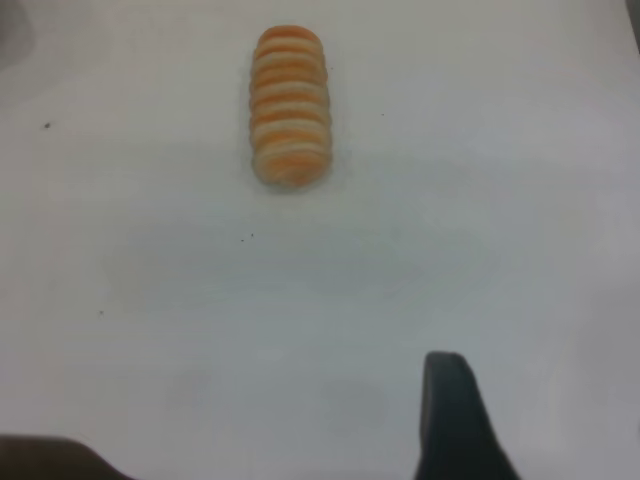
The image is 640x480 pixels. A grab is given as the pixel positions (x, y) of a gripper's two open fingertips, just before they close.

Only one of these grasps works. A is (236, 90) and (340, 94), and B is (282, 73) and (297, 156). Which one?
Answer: A

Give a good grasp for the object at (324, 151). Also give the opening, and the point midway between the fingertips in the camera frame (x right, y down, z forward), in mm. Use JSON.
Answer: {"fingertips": [[237, 113], [341, 113]], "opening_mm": 85, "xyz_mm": [-21, -108, 500]}

